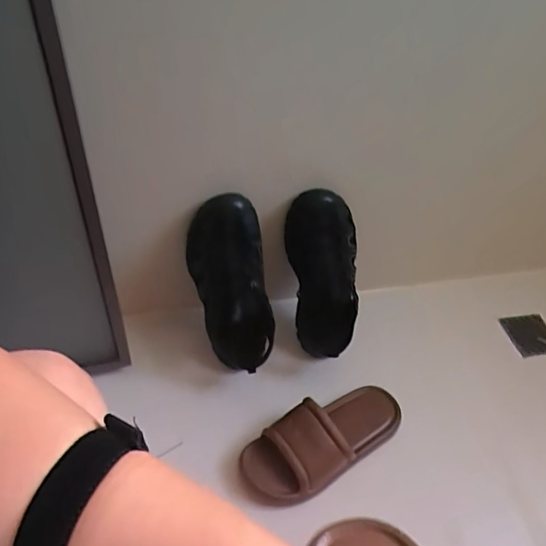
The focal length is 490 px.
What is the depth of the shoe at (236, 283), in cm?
74.6
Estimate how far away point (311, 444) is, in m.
0.713
